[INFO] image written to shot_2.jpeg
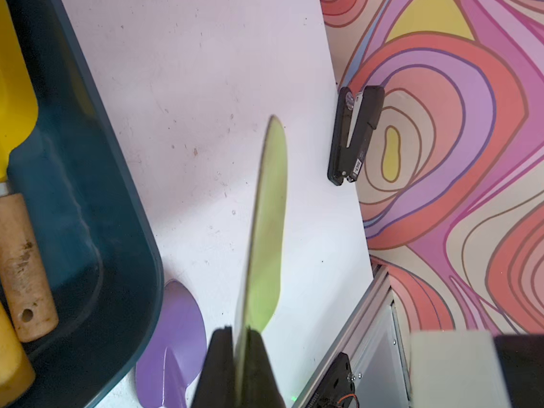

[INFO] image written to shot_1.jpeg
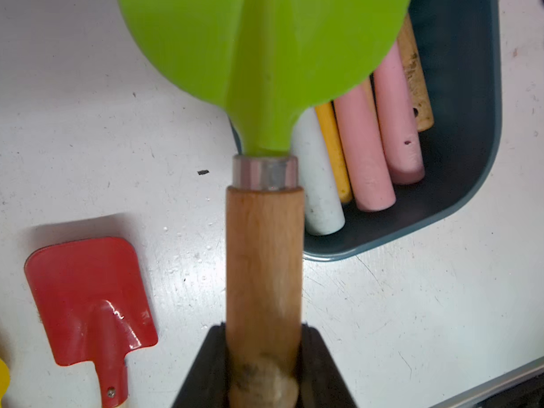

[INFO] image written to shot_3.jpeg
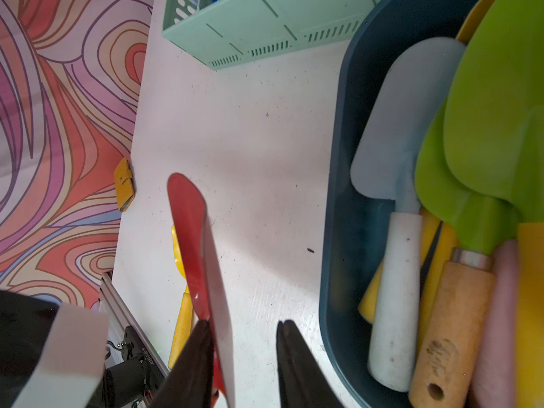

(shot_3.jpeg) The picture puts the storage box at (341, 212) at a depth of 16.7 cm.
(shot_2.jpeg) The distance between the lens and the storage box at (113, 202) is 19.4 cm.
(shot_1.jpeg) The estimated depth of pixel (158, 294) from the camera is 22.4 cm.
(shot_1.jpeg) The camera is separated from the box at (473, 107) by 19.7 cm.
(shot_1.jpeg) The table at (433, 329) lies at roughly 31.3 cm from the camera.
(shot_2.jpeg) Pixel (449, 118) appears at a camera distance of 51.2 cm.
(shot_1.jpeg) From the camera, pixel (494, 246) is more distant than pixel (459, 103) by 10.5 cm.
